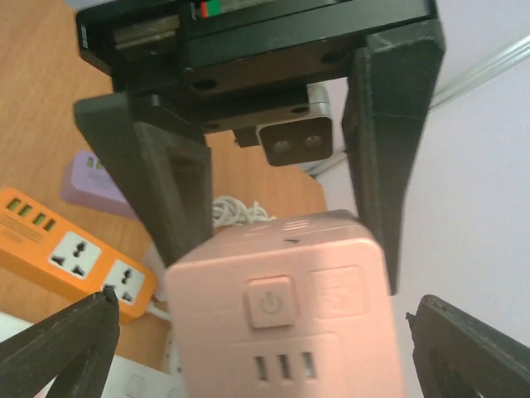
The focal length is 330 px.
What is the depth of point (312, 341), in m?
0.082
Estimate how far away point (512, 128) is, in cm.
57.9
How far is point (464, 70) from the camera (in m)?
0.660
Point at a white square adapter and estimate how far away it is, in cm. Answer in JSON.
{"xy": [280, 304], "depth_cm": 8.2}
